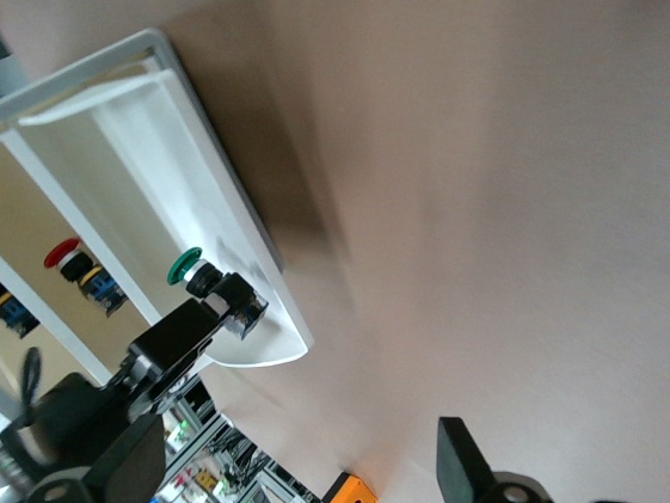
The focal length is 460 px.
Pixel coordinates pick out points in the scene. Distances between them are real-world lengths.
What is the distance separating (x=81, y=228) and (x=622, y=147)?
38.4cm

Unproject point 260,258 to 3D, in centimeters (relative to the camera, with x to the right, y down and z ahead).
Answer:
(-5.6, 0.6, 34.9)

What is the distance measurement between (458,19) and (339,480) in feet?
3.035

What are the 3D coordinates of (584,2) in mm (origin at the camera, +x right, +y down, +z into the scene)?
(107, -106, 201)

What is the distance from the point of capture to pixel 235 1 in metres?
0.334

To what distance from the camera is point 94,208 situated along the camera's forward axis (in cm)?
39.8

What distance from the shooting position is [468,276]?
1.157 ft

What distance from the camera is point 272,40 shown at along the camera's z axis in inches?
13.12

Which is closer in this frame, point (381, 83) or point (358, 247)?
point (381, 83)

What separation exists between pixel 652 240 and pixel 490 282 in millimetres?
115

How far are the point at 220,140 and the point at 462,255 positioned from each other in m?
0.268

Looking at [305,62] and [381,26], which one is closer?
[381,26]

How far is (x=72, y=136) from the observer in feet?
1.242

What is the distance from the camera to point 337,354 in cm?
60.2

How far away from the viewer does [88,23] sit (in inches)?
19.26

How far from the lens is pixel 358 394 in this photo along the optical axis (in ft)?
2.111

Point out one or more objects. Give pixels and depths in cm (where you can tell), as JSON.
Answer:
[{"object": "red-capped button", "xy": [65, 257], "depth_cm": 42.5}, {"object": "drawer", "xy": [201, 178]}]

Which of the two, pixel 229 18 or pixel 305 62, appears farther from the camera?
pixel 229 18
